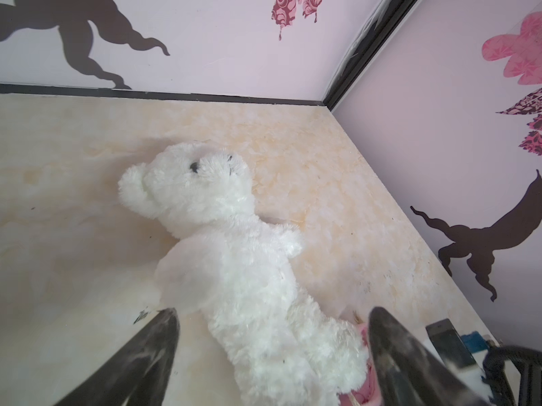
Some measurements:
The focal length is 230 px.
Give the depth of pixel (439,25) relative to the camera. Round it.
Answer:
19 inches
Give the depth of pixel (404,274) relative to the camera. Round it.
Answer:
18 inches
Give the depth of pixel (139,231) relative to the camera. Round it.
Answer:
10 inches
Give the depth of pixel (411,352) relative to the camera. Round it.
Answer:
3 inches
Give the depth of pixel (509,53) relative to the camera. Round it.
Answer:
17 inches
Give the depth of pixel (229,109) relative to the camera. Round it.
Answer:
18 inches
